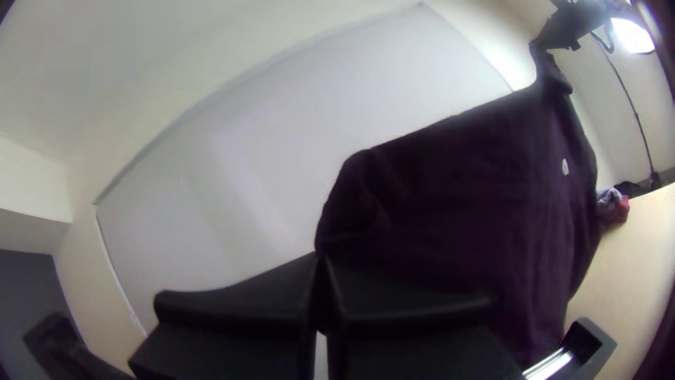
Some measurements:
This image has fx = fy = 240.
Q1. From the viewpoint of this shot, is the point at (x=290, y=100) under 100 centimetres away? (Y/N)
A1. Y

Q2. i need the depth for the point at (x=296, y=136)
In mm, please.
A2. 778 millimetres

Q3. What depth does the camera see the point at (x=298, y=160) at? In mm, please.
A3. 758 millimetres

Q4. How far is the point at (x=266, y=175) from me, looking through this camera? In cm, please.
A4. 74.8 centimetres

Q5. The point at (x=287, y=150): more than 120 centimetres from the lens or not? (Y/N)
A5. N

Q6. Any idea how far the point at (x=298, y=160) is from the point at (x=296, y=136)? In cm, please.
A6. 8.6 centimetres

